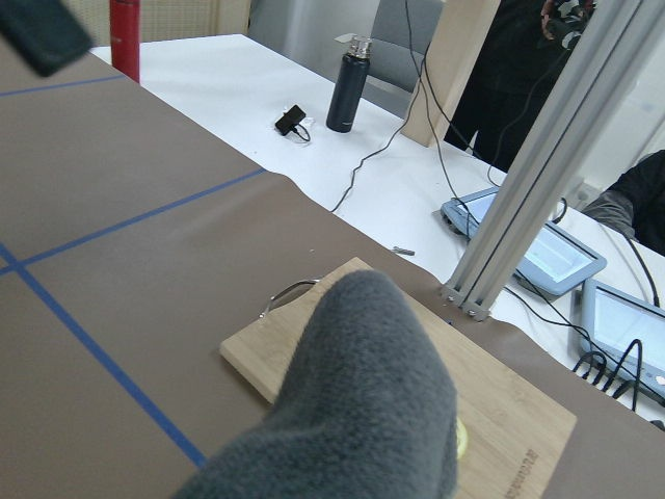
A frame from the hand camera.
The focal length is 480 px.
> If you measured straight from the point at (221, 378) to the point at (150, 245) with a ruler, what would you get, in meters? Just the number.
0.219
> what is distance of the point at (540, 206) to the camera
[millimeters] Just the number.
532
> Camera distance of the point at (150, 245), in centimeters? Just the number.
61.1
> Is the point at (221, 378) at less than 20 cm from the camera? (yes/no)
No
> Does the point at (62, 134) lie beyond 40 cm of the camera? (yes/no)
Yes
